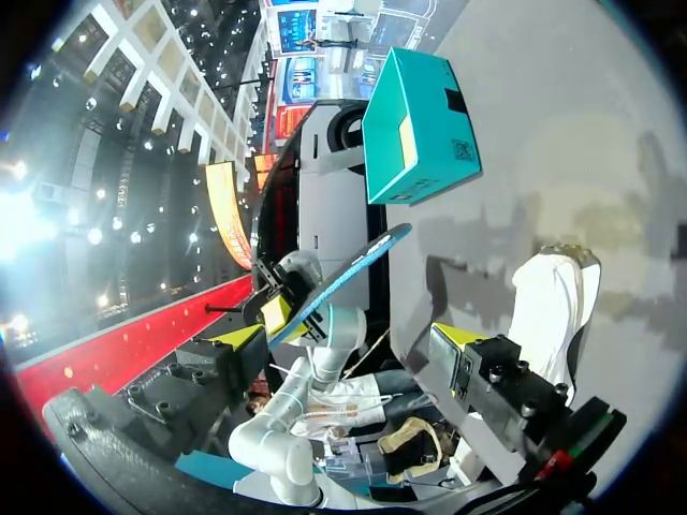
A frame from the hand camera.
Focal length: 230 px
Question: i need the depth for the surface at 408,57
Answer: 34 cm

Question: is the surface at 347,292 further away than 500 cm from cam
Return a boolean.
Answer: false

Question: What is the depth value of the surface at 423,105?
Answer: 34 cm

